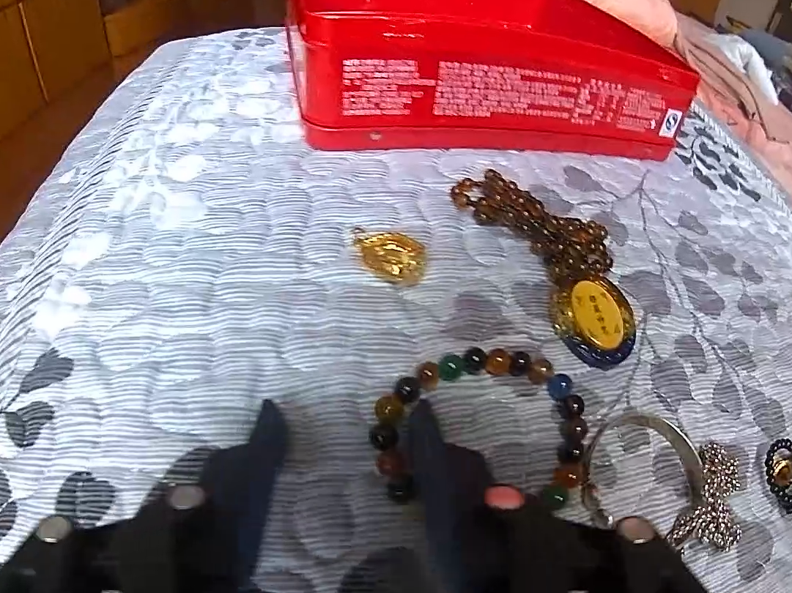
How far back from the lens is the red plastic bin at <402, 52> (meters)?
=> 0.172
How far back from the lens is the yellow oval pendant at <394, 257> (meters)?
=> 0.160
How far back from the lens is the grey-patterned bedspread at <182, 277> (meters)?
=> 0.158
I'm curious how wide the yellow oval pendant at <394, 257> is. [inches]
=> 1.0
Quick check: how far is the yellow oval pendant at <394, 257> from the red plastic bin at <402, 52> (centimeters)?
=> 9.4
